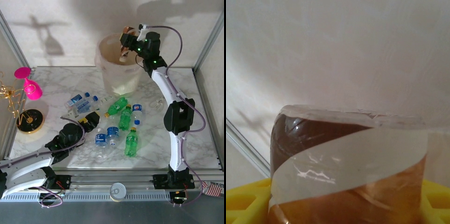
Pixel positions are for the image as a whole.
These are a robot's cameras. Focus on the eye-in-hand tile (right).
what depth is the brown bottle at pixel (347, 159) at I'd estimate 63 mm.
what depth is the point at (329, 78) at I'd estimate 262 mm.
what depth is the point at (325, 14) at I'd estimate 202 mm.
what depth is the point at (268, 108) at I'd estimate 416 mm.
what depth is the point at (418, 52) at I'd estimate 182 mm.
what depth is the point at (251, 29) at I'd estimate 273 mm.
